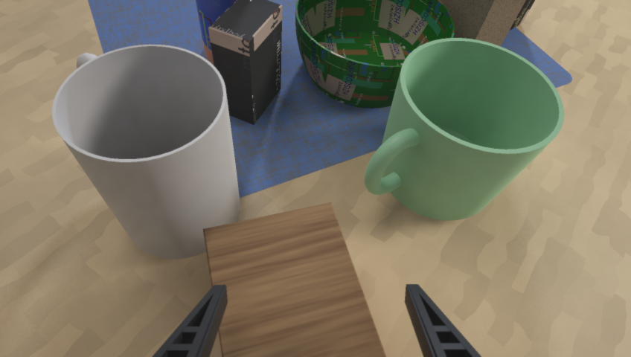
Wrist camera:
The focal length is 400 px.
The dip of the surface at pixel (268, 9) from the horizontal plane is 0°.
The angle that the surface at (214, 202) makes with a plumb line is 0°.
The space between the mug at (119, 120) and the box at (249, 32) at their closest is 1.8 inches.
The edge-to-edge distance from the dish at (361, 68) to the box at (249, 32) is 0.6 inches.
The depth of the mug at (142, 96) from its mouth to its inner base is 3.4 inches.
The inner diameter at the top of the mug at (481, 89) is 3.4 inches.
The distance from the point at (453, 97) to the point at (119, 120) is 8.6 inches.
